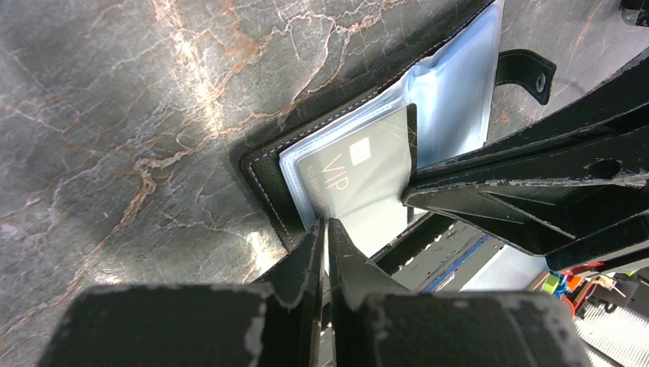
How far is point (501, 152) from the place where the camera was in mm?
146

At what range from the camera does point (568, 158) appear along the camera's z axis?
130 mm

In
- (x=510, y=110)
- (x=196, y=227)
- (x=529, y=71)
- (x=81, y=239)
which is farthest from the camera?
(x=510, y=110)

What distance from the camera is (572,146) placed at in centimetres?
13.3

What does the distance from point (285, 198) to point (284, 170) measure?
0.047 ft

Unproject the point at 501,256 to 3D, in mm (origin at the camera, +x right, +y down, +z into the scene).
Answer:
(209, 87, 402)

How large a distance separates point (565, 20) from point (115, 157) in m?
0.293

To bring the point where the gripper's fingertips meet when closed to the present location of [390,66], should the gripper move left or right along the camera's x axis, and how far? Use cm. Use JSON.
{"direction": "right", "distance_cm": 2.8}

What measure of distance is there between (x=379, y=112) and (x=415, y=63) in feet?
0.086

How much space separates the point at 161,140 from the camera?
0.097 meters

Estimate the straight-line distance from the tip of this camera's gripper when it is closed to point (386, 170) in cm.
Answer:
3.9

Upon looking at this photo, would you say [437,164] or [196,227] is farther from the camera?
[437,164]

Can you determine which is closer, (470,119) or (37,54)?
(37,54)

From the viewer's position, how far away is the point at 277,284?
3.00 inches

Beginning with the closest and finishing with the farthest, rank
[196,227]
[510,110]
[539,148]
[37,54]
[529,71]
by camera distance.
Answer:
[37,54], [196,227], [539,148], [529,71], [510,110]

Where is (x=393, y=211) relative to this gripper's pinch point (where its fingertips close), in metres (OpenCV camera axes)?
(0.036, -0.004, 0.027)

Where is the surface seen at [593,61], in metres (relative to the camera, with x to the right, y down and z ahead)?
(0.254, -0.119, 0.316)

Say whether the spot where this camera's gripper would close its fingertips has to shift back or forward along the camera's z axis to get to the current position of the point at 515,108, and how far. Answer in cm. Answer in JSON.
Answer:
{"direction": "forward", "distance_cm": 9.8}

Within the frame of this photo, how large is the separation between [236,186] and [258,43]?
5.0cm

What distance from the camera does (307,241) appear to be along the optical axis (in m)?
0.111

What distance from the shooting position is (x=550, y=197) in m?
0.152

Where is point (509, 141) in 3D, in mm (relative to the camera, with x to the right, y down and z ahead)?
(80, -19, 147)

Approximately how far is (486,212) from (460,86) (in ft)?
0.213

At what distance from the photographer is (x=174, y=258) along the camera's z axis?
0.117 metres

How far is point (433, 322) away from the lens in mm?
31

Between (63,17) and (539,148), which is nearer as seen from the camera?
(63,17)

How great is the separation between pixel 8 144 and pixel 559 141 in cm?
18.0
